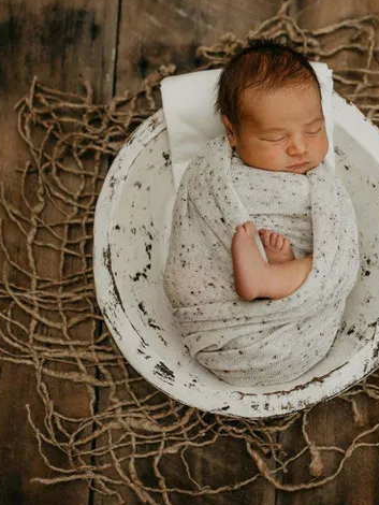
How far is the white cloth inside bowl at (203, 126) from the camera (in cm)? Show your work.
Edges: (166, 128), (332, 110)
Real size: about 23.1 cm
Size in the image = sqrt((332 - 166)^2 + (128 - 110)^2) = 167 px
Focal length: about 720 px
Distance from the camera = focal length * real size / size in the image = 720 * 23.1 / 167 = 99.6 cm
